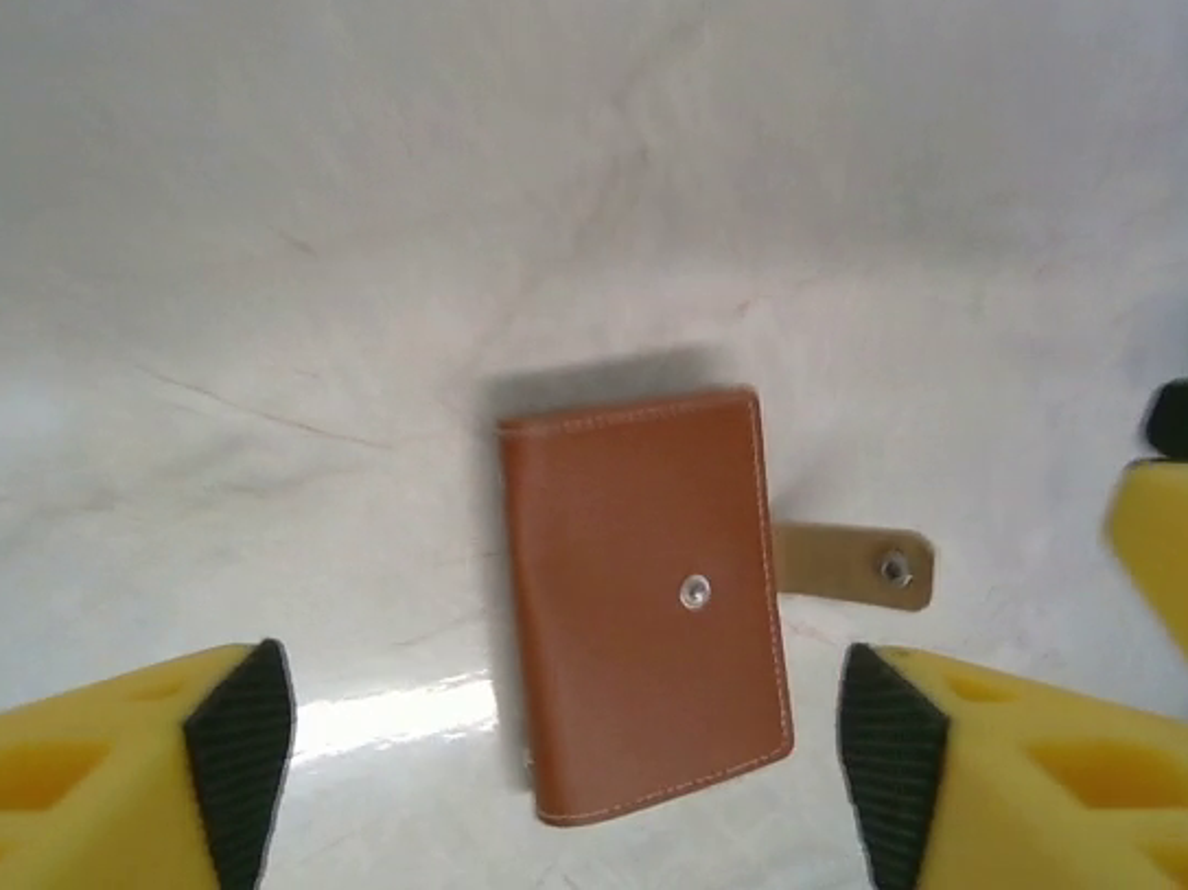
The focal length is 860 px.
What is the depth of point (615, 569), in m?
0.220
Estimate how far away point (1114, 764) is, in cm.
6.9
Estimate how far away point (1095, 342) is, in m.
0.333
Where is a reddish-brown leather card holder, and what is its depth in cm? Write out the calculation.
Pixel: (655, 694)
Edges: (626, 404), (666, 798)
Size in pixels = sqrt((666 - 626)**2 + (798 - 404)**2) = 396 px
Actual size ~ 10.4 cm
Depth = focal length * actual size / size in pixels = 860 * 10.4 / 396 = 22.6 cm
